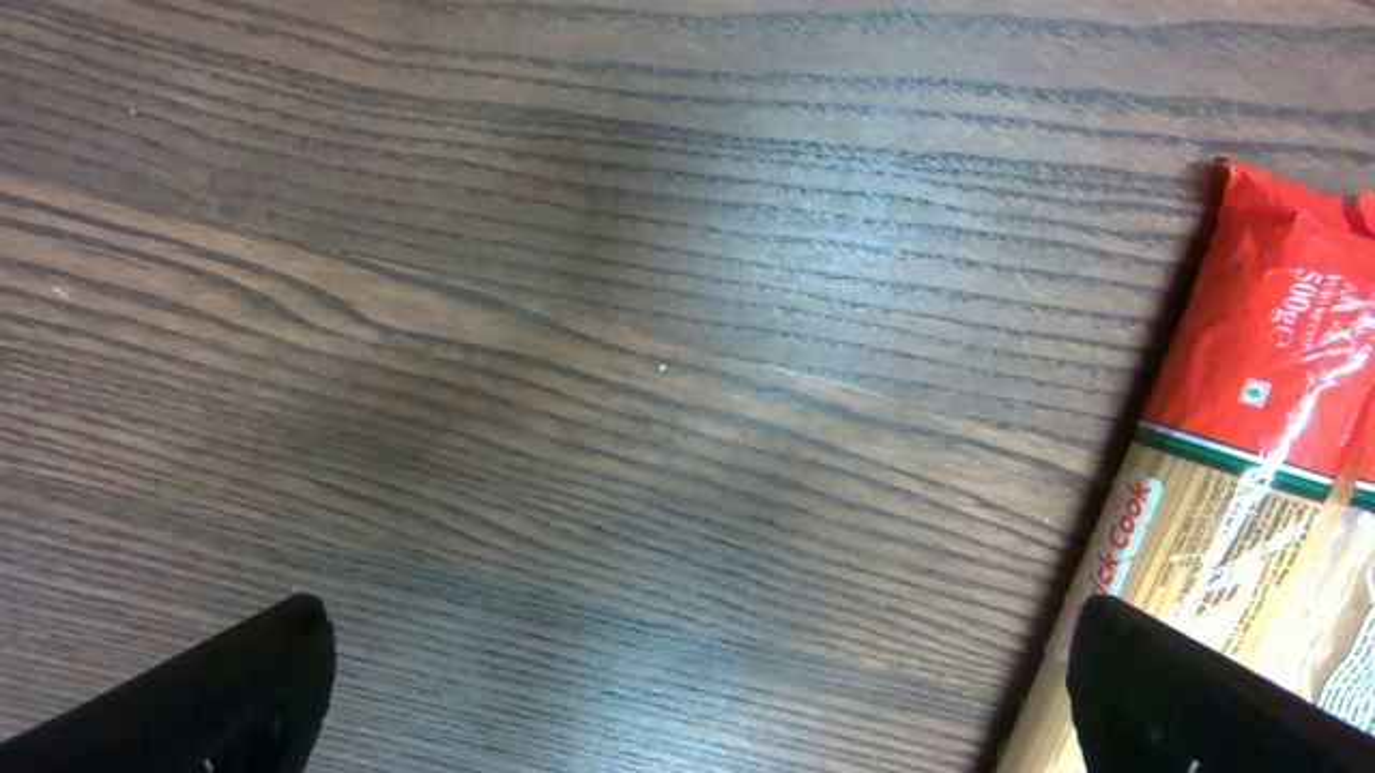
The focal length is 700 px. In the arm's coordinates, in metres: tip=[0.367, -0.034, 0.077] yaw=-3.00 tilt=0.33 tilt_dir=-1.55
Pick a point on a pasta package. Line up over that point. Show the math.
Pasta package: pixel (1234, 535)
Where the gripper would land: (674, 476)
Offset right in the image ≈ 0.134 m
Offset up in the image ≈ -0.009 m
Image right, in the arm's axes = (cos(yaw), sin(yaw)) = (cos(-3.00), sin(-3.00)) = (-0.990, -0.141)
Image up, in the arm's axes = (-sin(yaw), cos(yaw)) = (0.141, -0.990)
Move = offset right · image right + offset up · image up = 0.134 · (-0.990, -0.141) + (-0.009) · (0.141, -0.990) = (-0.134, -0.010) m
Target = tip + move = (0.367, -0.034) + (-0.134, -0.010) = (0.233, -0.044) m
Distance to move = √((-0.134)² + (-0.010)²) = 0.134 m
Lined up to begin with (within 0.02 m)? 0.134 ≥ 0.02, so no
